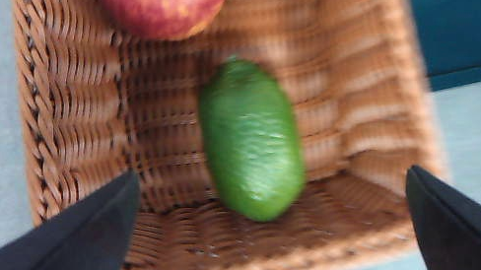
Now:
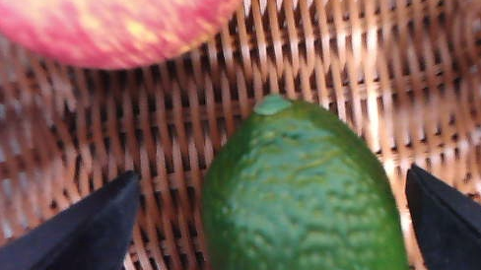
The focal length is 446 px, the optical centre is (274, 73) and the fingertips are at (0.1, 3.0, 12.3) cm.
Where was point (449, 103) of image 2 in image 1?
[325, 79]
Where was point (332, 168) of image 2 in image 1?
[262, 88]
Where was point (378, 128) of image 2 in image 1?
[289, 92]
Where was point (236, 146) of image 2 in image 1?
[216, 78]
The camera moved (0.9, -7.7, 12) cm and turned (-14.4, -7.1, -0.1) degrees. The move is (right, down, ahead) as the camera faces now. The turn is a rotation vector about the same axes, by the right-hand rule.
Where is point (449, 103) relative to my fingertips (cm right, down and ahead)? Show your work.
In image 1: (325, 79)
Lens distortion: small
With the camera's turn undone = (325, 79) rotated by (14.4, 7.1, 0.1) degrees = (385, -36)
Disparity in y = -36 − 103 = -139 px
Pixels from centre = -36 − 73 = -109 px
Depth = (focal length × move down − pixels from centre × move ahead) ÷ disparity = (446 × (-7.7) − (-109) × 12) ÷ (-139) = (-3434.2 − (-1308)) ÷ (-139) = -2126.2 ÷ (-139) = 15.3 cm
Right of the camera = (x − centre x) × depth ÷ focal length = (449 − 274) × 15.3 ÷ 446 = 6.0 cm
Down from the camera = (y − centre y) × depth ÷ focal length = (103 − 73) × 15.3 ÷ 446 = 1.0 cm
From the fingertips = (right, down, depth) − fingertips = (6.0, 1.0, 15.3) − (0.1, 3.0, 12.3) = (5.9, -2.0, 3.0) cm
Would closing now pinch that exact spot? no
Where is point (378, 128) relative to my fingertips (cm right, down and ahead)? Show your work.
In image 1: (289, 92)
Lens distortion: small
With the camera's turn undone = (289, 92) rotated by (14.4, 7.1, 0.1) degrees = (346, -22)
Disparity in y = -22 − 128 = -150 px
Pixels from centre = -22 − 73 = -95 px
Depth = (focal length × move down − pixels from centre × move ahead) ÷ disparity = (446 × (-7.7) − (-95) × 12) ÷ (-150) = (-3434.2 − (-1140)) ÷ (-150) = -2294.2 ÷ (-150) = 15.3 cm
Right of the camera = (x − centre x) × depth ÷ focal length = (378 − 274) × 15.3 ÷ 446 = 3.6 cm
Down from the camera = (y − centre y) × depth ÷ focal length = (128 − 73) × 15.3 ÷ 446 = 1.9 cm
From the fingertips = (right, down, depth) − fingertips = (3.6, 1.9, 15.3) − (0.1, 3.0, 12.3) = (3.5, -1.1, 3.0) cm
Would closing now pinch that exact spot? no
